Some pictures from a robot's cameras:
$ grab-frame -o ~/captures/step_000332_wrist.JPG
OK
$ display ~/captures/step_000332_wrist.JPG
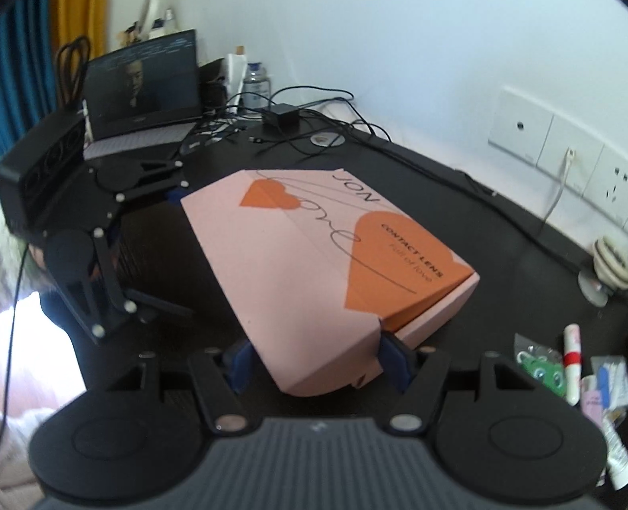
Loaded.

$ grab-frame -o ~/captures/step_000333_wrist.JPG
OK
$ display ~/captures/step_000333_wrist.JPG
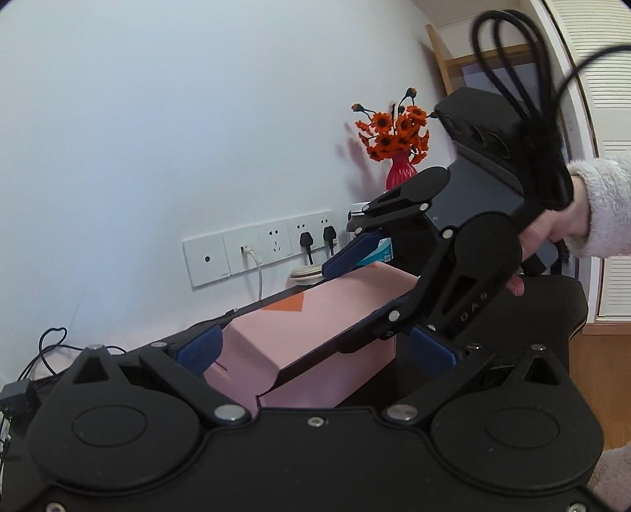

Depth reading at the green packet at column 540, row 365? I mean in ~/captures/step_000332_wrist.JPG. ~17.9 centimeters.
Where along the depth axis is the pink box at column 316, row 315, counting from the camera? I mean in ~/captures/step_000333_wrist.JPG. ~19.8 centimeters.
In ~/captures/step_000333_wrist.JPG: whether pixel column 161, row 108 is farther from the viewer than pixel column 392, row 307 Yes.
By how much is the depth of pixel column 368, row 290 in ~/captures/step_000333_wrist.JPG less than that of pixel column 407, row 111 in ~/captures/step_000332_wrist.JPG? 23.2 centimeters.
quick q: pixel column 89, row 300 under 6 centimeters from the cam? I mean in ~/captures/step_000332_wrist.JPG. No.
